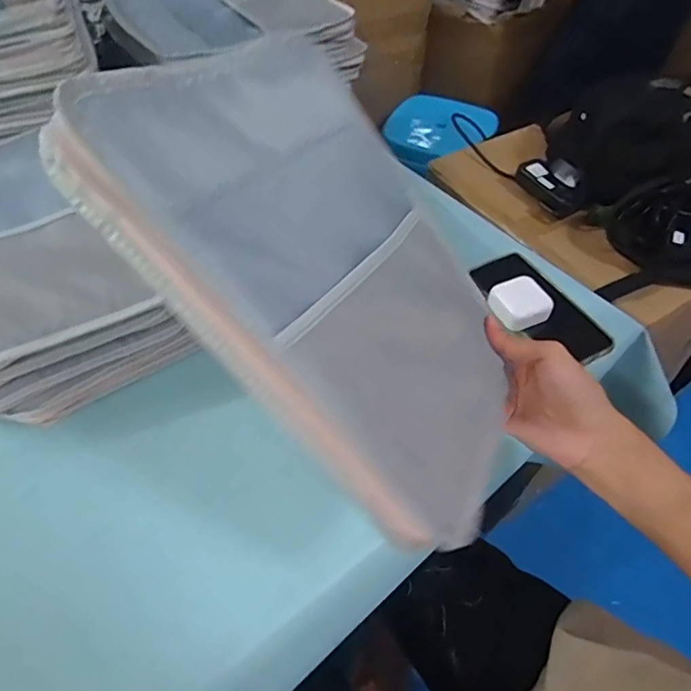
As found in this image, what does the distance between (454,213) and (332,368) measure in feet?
1.499

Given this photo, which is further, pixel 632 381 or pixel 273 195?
pixel 632 381

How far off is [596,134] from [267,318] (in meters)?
0.697

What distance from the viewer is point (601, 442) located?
1.273 ft

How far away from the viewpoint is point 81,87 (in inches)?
10.05

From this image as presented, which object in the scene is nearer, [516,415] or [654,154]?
[516,415]

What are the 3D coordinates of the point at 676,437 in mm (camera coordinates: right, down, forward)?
(831, 231, 1326)

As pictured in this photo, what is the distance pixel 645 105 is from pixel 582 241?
0.244 metres

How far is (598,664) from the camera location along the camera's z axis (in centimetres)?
48.0

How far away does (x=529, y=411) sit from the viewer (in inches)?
16.67

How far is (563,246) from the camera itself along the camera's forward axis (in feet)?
2.330

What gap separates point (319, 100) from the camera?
1.270 feet

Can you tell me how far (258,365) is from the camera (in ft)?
0.914

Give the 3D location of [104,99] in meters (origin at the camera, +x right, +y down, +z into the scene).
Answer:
(-0.119, -0.121, 0.260)

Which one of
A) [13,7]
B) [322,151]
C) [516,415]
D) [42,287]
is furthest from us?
[13,7]

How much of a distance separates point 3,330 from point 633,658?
0.629m

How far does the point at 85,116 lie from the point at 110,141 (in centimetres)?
1.6

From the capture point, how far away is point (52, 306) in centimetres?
46.9

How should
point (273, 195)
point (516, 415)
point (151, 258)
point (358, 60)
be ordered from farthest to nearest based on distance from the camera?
1. point (358, 60)
2. point (516, 415)
3. point (273, 195)
4. point (151, 258)

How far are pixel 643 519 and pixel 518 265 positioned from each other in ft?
1.034

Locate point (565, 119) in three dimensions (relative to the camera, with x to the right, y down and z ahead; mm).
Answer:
(346, -356, 832)

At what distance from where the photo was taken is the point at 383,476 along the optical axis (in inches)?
11.45
